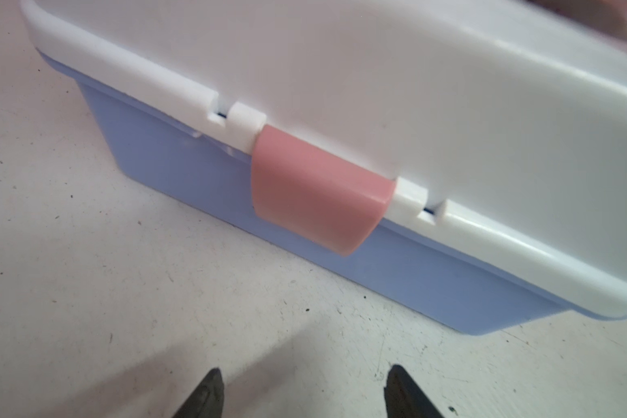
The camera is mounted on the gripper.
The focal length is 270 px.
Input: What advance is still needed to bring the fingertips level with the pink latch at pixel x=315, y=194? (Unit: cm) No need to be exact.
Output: around 2 cm
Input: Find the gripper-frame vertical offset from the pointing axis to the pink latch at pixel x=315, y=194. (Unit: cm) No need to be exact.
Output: 6 cm up
